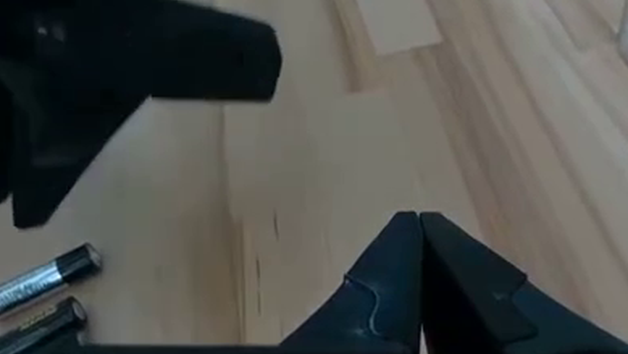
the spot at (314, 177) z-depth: 26.3cm
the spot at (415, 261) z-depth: 8.1cm
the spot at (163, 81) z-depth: 15.1cm
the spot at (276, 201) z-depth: 25.8cm
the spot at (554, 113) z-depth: 25.9cm
